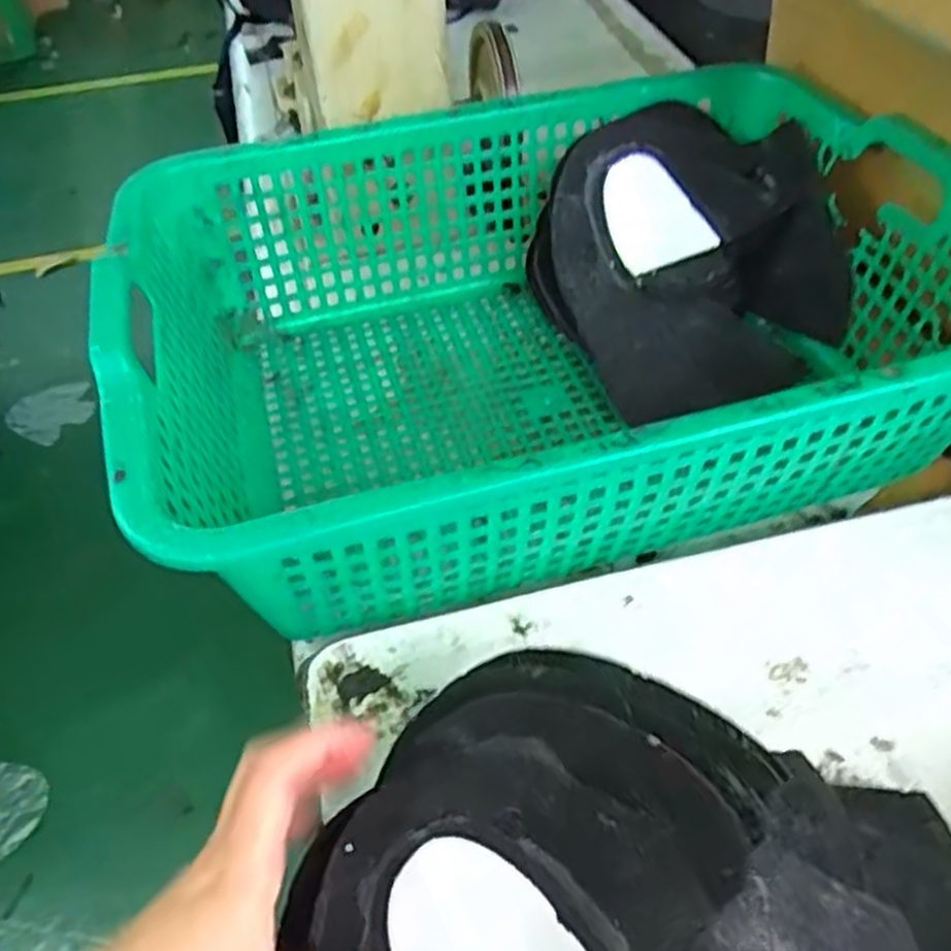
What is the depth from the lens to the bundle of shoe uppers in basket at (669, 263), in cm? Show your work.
Edge pixels: (525, 263), (850, 263)
Real span across the line of sight ≈ 23.6 cm
Apparent span = 850 - 525 = 325 px
Focal length ≈ 810 px
Depth = focal length * real span / apparent span = 810 * 23.6 / 325 = 58.8 cm
